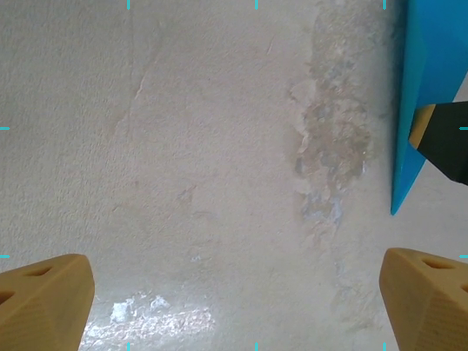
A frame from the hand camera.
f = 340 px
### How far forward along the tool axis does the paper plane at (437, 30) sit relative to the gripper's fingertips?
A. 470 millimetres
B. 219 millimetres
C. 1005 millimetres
B.

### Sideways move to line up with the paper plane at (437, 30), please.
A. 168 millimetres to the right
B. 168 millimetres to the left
A.

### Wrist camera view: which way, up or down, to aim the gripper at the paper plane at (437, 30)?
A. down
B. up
B.

